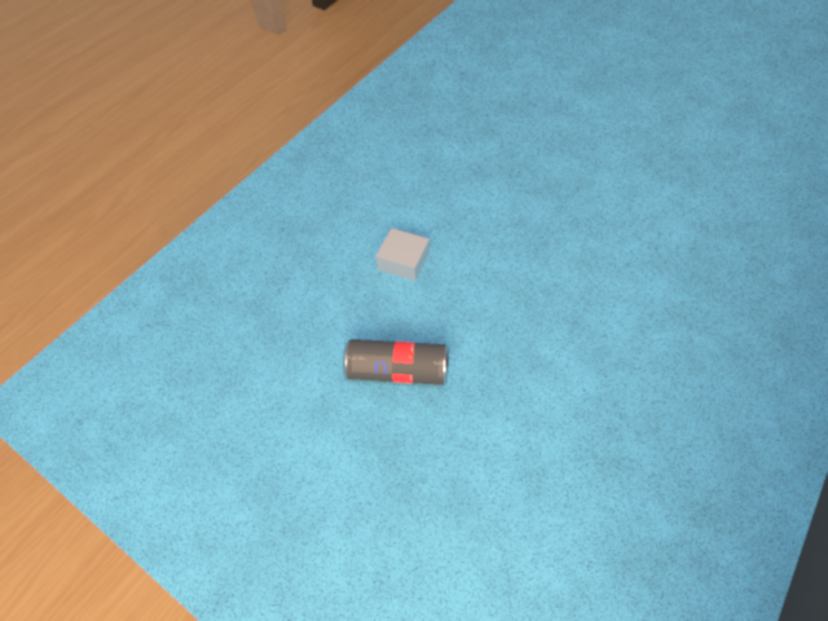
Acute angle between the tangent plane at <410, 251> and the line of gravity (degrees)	90
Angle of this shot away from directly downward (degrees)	34
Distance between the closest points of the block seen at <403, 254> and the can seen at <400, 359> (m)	0.12
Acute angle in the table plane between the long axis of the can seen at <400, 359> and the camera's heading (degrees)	82
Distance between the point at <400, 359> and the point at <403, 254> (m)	0.19
